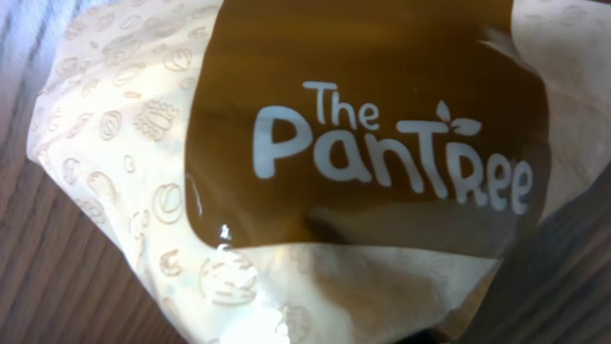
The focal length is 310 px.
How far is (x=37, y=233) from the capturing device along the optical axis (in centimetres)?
10.1

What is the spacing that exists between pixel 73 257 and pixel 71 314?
2.6 centimetres

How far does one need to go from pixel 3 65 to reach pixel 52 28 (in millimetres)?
18

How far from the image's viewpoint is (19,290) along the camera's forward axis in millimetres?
109

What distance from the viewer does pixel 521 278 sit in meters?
0.10

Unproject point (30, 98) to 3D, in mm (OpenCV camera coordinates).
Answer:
(-78, -20, 85)

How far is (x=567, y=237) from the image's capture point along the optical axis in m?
0.10

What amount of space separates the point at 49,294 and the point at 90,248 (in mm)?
28

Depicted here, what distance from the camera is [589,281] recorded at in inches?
4.13

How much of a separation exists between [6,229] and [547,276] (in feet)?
0.59

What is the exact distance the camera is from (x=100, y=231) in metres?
0.10

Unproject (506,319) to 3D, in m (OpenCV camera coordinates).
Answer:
(0.072, 0.054, 0.111)

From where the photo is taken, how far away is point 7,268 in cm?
10.6

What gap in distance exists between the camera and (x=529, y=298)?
108 millimetres

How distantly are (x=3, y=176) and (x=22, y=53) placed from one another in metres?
0.04

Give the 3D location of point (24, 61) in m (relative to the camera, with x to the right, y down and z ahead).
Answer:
(-0.076, -0.030, 0.082)

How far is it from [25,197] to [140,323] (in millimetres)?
57

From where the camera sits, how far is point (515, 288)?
0.11 metres
